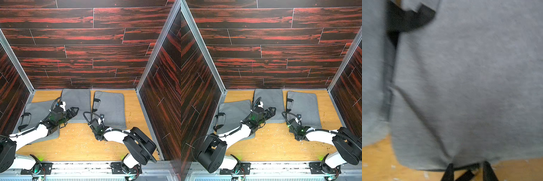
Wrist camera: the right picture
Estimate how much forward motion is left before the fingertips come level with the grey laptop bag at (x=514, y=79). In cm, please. ~3.9 cm
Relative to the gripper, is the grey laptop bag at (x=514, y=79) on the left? no
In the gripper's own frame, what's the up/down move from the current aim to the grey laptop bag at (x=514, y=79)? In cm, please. 5.8 cm up
